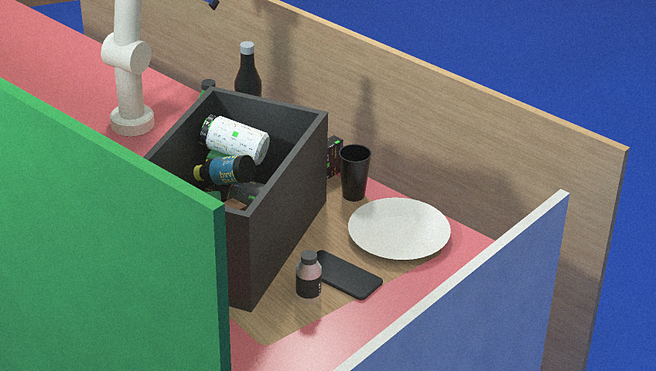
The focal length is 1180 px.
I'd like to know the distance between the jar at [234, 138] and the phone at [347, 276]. 35 centimetres
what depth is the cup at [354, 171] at 242 centimetres
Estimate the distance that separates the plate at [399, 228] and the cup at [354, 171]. 15 centimetres
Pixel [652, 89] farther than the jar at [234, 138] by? 207 centimetres
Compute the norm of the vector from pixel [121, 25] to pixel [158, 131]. 27 centimetres
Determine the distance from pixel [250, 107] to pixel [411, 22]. 250 centimetres
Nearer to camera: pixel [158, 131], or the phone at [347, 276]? The phone at [347, 276]
